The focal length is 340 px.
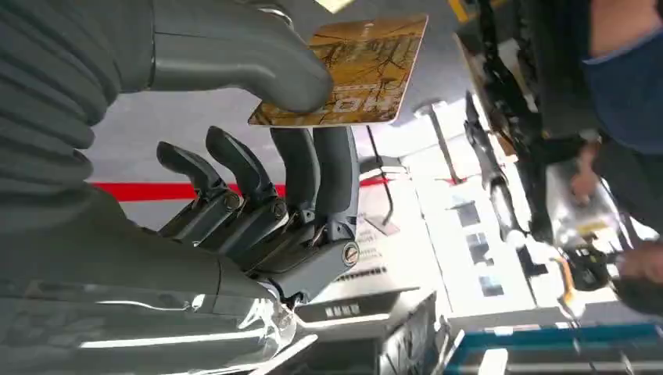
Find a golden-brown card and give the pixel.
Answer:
[356, 70]

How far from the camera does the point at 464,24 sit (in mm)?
2366
